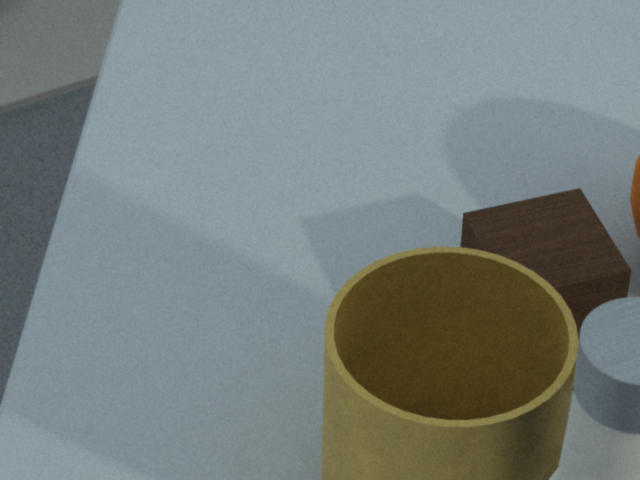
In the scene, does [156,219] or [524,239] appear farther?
[156,219]

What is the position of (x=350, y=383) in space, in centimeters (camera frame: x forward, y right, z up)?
(72.0, 1.0, -4.7)

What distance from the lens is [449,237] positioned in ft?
2.95

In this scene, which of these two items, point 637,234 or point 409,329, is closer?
point 409,329

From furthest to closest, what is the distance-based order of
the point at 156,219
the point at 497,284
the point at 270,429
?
1. the point at 156,219
2. the point at 270,429
3. the point at 497,284

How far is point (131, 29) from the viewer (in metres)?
1.00

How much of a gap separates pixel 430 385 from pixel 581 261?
0.239 ft

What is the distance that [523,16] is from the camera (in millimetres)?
1009

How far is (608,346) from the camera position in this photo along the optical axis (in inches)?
20.91

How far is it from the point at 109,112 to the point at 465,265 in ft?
0.79

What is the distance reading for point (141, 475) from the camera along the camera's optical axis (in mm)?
803

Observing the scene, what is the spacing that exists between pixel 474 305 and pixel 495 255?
25 mm

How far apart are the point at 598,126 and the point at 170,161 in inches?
7.29

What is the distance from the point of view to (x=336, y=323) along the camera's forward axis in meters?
0.75

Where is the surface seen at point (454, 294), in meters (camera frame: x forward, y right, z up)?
(0.781, 0.048, -0.019)

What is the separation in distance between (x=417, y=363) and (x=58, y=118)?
1447 millimetres

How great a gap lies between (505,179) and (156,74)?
0.16m

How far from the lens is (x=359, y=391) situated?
0.72 meters

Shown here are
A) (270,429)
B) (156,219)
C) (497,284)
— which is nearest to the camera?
(497,284)

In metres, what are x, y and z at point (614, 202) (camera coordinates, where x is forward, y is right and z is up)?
(0.917, 0.122, 0.016)

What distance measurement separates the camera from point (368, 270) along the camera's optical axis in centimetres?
76.0

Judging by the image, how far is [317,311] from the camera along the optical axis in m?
0.87

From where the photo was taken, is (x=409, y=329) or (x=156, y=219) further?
(x=156, y=219)
